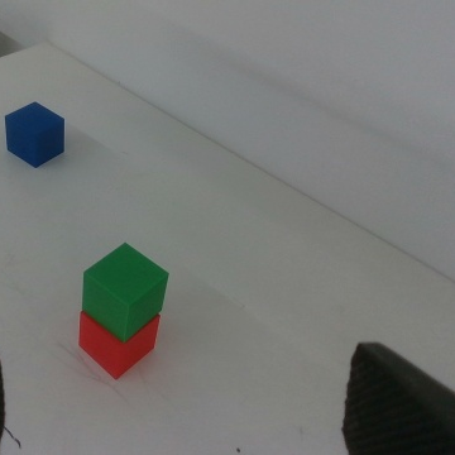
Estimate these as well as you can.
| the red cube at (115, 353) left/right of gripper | Left |
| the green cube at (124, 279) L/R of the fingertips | Left |
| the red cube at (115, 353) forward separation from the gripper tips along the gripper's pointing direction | 32.6 centimetres |
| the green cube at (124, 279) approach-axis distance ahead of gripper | 31.7 centimetres |
